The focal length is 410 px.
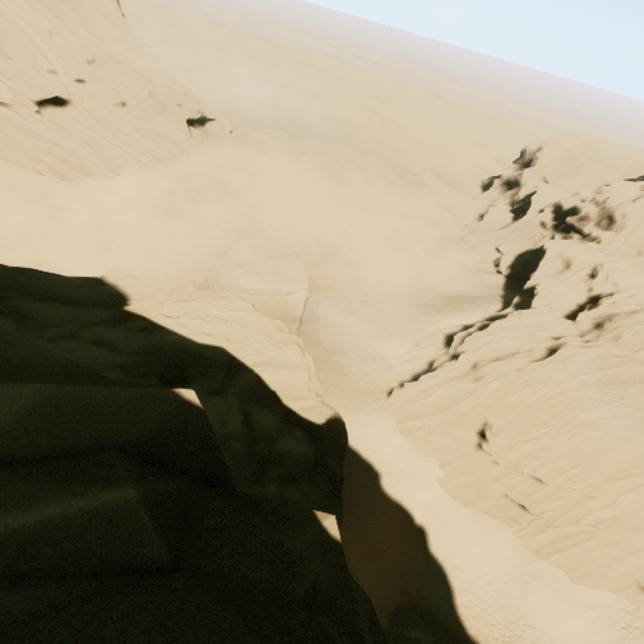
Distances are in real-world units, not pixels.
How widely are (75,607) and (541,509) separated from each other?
31.2m

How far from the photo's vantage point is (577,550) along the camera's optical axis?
27.1 m

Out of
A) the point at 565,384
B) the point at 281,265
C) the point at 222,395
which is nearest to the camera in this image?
the point at 222,395

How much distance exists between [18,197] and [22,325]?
24.4 meters

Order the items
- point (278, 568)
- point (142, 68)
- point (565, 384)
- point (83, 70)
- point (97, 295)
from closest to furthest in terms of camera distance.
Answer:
1. point (278, 568)
2. point (97, 295)
3. point (565, 384)
4. point (83, 70)
5. point (142, 68)

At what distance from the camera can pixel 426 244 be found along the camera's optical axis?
53482mm

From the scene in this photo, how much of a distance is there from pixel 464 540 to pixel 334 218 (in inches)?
1366

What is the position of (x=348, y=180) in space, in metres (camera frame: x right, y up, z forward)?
(3.74, 19.21, 55.17)

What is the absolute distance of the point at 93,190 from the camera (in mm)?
38876

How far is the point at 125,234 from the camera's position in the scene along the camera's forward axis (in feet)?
122

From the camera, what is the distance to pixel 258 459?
57.1 feet

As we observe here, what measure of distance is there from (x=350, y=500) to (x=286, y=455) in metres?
11.0

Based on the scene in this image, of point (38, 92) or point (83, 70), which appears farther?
point (83, 70)

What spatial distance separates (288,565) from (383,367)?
33.4 metres

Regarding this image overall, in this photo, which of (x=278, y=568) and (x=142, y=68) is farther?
(x=142, y=68)

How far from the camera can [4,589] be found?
1.44 meters

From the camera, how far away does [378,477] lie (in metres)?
28.8

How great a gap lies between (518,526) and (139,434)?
3274cm

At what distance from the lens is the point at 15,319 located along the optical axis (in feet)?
59.4

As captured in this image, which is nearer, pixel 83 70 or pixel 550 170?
pixel 83 70

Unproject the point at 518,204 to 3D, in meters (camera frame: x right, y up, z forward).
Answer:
(31.78, 18.95, 64.52)

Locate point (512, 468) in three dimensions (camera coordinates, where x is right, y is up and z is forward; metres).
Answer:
(12.81, -9.84, 26.92)

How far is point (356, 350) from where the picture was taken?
1443 inches
